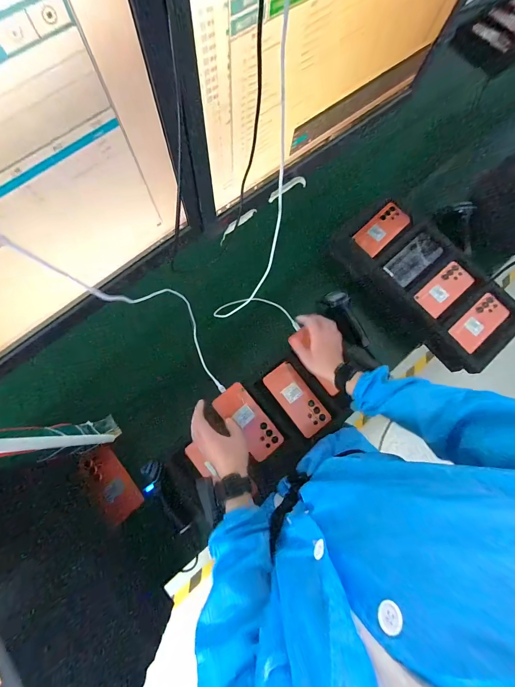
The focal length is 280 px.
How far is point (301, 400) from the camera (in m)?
0.66
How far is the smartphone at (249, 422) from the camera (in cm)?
64.8
